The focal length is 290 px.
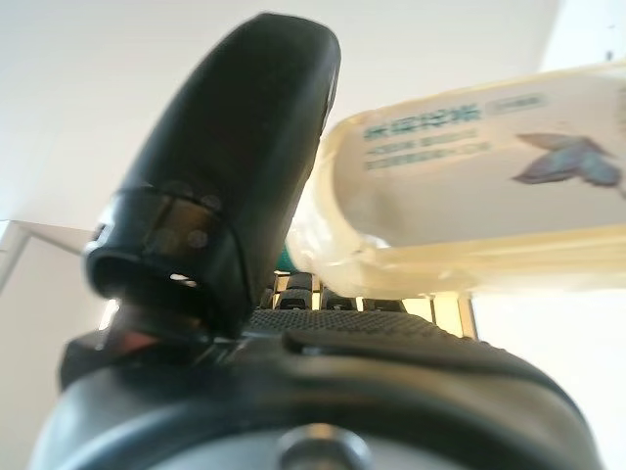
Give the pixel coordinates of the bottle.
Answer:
[469,186]

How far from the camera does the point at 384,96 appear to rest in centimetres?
24.9
